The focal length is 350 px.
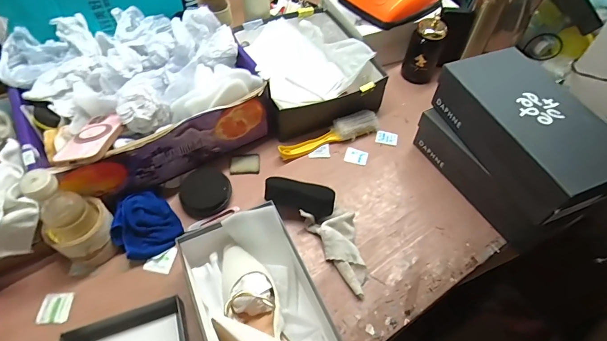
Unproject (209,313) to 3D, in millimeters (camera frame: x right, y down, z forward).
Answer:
(-141, 216, 539)

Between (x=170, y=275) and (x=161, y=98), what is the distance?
11.61 inches

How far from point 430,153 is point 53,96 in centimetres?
70.6

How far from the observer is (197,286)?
551 mm

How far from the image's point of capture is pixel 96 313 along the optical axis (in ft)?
1.817

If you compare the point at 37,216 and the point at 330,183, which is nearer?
the point at 37,216

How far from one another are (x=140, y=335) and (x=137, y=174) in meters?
0.261

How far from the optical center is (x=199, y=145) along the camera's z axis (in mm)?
659

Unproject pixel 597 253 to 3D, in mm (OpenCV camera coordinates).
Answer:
(762, 215, 910)

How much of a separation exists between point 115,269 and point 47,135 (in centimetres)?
24.9

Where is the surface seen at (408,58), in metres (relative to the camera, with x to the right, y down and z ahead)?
(0.255, -0.274, 0.853)

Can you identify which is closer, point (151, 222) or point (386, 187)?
point (151, 222)

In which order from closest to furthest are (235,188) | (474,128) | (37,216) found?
(37,216) → (474,128) → (235,188)

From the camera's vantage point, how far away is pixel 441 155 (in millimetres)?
692

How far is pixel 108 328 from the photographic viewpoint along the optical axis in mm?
531

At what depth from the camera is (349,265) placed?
1.942ft

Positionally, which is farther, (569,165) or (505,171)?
(569,165)

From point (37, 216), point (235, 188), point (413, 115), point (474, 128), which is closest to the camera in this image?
point (37, 216)

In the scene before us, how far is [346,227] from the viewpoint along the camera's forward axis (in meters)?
0.616

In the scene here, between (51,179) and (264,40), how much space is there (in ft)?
1.856

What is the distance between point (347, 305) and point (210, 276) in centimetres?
22.0

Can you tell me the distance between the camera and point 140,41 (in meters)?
0.645

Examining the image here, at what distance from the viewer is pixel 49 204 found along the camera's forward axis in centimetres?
51.8
